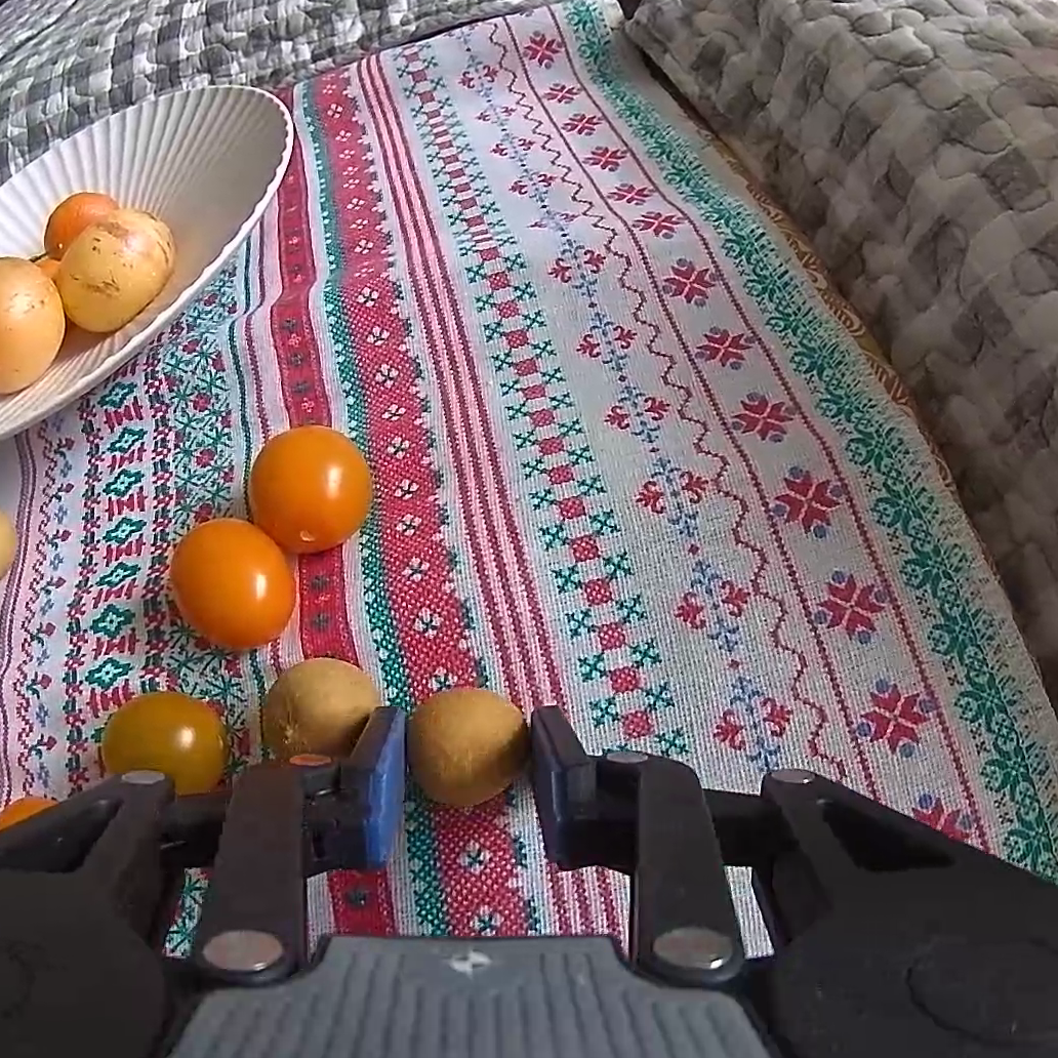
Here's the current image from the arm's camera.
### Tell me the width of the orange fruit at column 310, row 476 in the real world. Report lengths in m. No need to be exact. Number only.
0.03

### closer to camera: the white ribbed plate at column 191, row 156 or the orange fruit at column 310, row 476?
orange fruit

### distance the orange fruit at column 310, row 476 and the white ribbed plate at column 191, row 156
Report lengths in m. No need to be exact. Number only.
0.20

